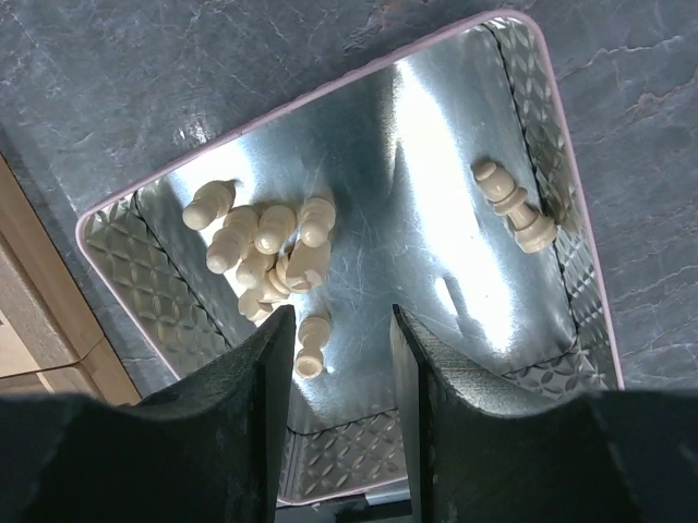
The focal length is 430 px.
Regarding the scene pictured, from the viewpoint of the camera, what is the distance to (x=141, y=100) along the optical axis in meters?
0.18

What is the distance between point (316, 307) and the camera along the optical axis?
8.57 inches

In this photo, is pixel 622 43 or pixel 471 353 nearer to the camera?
pixel 622 43

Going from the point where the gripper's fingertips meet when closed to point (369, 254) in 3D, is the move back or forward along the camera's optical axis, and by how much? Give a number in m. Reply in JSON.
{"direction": "forward", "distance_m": 0.054}

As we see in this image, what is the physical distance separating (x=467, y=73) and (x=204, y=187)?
11.9 centimetres

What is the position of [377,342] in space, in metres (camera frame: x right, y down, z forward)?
(0.016, 0.043, 0.226)

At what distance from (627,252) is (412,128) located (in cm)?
12.1

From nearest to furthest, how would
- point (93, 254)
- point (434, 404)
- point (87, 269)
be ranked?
point (434, 404), point (93, 254), point (87, 269)

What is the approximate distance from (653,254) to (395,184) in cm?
13.0

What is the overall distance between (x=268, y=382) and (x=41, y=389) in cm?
18.7

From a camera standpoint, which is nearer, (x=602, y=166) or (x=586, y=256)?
(x=586, y=256)

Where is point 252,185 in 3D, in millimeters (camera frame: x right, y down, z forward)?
(-42, -34, 191)

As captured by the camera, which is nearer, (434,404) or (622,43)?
(434,404)

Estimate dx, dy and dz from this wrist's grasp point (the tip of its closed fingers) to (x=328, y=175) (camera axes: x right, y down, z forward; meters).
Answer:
(-0.006, -0.056, 0.038)

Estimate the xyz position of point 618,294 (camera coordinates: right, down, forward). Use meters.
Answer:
(0.136, 0.016, 0.212)

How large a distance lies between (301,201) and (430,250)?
6.4 cm

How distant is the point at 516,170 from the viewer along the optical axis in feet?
0.60

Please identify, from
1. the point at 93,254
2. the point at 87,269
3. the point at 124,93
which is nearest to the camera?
the point at 93,254

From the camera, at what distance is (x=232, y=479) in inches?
2.72

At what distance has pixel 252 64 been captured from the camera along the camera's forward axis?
0.566 ft

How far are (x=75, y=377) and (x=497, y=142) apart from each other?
23.1cm

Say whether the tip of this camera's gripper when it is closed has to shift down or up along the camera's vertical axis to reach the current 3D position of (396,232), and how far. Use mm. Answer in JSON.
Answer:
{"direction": "up", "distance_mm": 32}

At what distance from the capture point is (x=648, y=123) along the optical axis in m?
0.18

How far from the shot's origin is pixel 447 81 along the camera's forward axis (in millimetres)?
169

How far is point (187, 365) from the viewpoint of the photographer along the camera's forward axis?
0.617ft

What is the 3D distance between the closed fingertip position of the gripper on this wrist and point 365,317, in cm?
7.1

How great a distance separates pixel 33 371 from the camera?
0.21m
